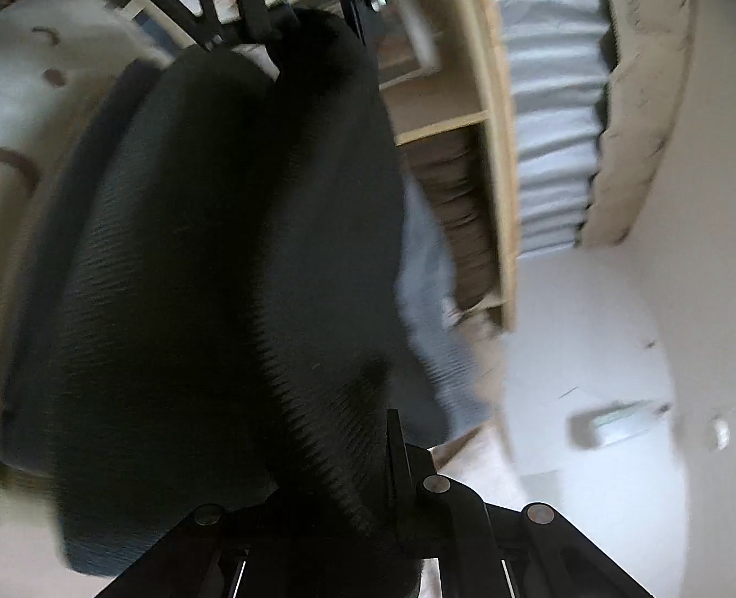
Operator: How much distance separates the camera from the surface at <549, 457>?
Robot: 101.4 cm
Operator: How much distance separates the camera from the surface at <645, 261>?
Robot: 101.9 cm
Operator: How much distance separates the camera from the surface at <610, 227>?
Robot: 107.5 cm
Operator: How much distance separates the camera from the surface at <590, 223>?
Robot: 106.4 cm
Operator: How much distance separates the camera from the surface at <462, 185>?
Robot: 54.0 cm
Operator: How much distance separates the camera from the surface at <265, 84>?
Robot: 11.5 cm
